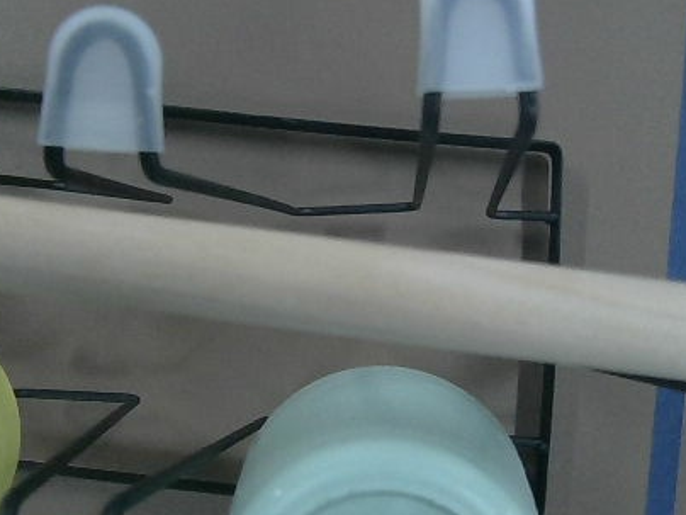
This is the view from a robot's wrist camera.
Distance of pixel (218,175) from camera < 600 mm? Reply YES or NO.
YES.
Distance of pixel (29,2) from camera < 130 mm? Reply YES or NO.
NO.
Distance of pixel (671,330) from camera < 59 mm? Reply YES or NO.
NO.
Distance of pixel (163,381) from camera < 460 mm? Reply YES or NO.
YES.
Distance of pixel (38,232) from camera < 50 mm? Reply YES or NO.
NO.
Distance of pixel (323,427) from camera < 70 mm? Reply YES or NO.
NO.
